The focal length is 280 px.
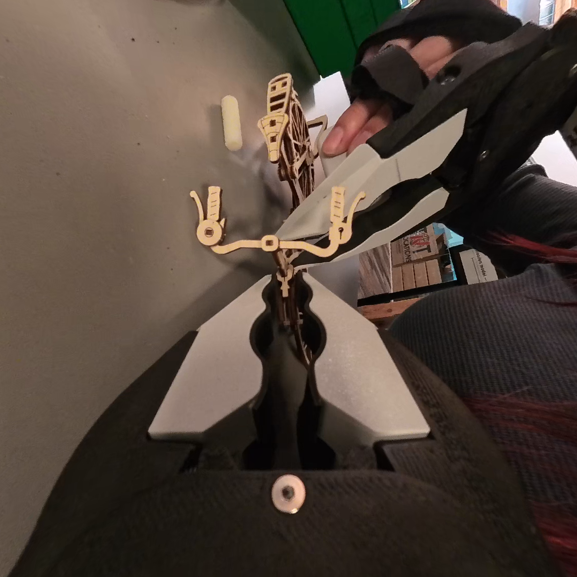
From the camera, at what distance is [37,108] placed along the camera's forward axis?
0.085 m

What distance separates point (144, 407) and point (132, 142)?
0.317 ft

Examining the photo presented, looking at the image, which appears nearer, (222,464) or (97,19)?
(222,464)

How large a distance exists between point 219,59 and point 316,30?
222 mm

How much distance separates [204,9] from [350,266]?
237 millimetres

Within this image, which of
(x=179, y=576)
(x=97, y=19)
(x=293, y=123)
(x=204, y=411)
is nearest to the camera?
(x=179, y=576)

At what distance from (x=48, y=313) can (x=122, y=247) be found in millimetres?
31

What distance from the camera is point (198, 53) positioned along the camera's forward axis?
15.9 centimetres

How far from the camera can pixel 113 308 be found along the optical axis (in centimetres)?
8.9

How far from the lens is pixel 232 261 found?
0.144 metres

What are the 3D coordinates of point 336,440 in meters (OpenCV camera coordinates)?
(0.012, 0.039, 0.069)

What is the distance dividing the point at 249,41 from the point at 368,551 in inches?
11.22

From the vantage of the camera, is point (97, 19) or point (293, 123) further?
point (293, 123)

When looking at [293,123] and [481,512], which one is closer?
[481,512]

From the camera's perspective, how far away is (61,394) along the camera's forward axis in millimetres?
72

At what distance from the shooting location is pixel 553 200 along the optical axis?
0.291m

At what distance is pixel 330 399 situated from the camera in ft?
0.229

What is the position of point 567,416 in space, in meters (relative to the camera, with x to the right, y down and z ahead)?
(0.163, 0.075, 0.158)

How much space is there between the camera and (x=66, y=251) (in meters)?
0.082

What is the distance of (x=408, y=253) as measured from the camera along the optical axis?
434.9cm

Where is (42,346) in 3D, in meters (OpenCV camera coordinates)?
(-0.063, 0.015, 0.072)

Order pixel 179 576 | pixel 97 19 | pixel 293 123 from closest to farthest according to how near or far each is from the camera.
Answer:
1. pixel 179 576
2. pixel 97 19
3. pixel 293 123
